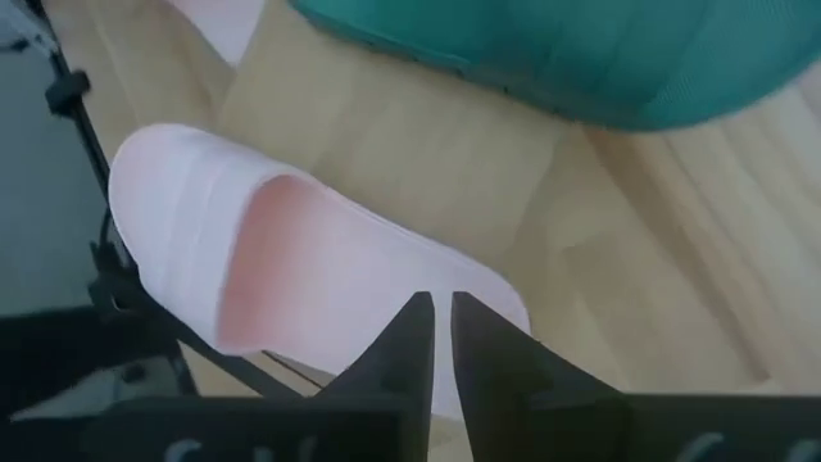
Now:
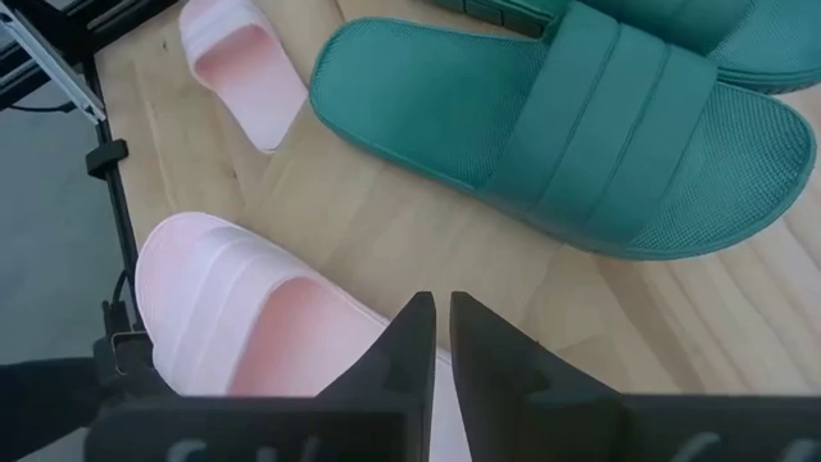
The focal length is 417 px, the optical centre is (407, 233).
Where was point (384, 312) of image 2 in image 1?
[381, 212]
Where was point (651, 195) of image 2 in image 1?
[671, 45]
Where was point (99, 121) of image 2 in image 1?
[52, 52]
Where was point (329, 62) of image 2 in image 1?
out of view
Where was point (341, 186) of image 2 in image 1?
[321, 83]
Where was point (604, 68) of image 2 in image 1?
out of view
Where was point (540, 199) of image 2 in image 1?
[544, 62]
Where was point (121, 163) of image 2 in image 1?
[84, 97]
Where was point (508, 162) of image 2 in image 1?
[506, 19]
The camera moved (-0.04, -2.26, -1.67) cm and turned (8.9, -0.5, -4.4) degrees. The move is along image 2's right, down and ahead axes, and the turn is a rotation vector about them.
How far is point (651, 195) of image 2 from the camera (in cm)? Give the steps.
Match in image 1: (671, 45)
Lens distortion: small
Corrected for the turn = (671, 45) rotated by (-8.9, 0.5, 4.4) degrees = (673, 137)
Parallax in y = 137 - 195 = -58 px
Pixels from centre = 137 - 233 = -96 px
Depth = (focal length * move down - pixels from centre * move ahead) / parallax = (417 * (-2.26) - (-96) * (-1.67)) / (-58) = (-942.42 - 160.32) / (-58) = -1102.74 / (-58) = 19.0 cm
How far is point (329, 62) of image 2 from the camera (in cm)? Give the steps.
Match in image 1: out of view, so can't triangulate
Depth by eye: about 25.8 cm
